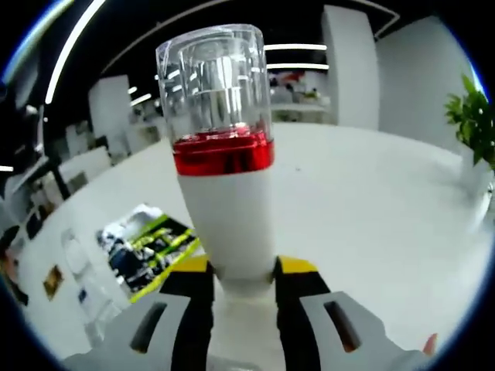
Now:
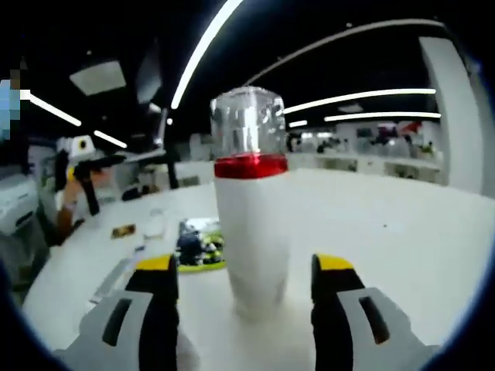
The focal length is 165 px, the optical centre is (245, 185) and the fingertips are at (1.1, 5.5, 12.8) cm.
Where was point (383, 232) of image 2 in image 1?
[297, 177]
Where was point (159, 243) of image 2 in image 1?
[92, 276]
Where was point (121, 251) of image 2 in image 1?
[71, 311]
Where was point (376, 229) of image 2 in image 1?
[289, 174]
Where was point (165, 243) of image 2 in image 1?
[97, 273]
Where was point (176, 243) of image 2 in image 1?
[109, 266]
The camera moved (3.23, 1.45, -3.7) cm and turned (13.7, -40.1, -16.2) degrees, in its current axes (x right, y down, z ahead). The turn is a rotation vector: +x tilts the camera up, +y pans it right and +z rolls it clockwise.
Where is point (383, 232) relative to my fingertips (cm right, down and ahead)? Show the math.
In image 1: (297, 177)
Lens distortion: too large to triangulate
Depth ≈ 18.8 cm
Right of the camera ≈ 22.2 cm
Down from the camera ≈ 7.6 cm
Offset = (right, down, depth) - fingertips = (22.2, 7.6, 18.8) - (1.1, 5.5, 12.8) = (21.1, 2.1, 6.0) cm
Between the fingers? no
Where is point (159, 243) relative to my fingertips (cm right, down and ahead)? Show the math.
In image 1: (92, 276)
Lens distortion: too large to triangulate
Depth ≈ 23.7 cm
Right of the camera ≈ -14.4 cm
Down from the camera ≈ 9.7 cm
Offset = (right, down, depth) - fingertips = (-14.4, 9.7, 23.7) - (1.1, 5.5, 12.8) = (-15.5, 4.2, 10.9) cm
Between the fingers? no
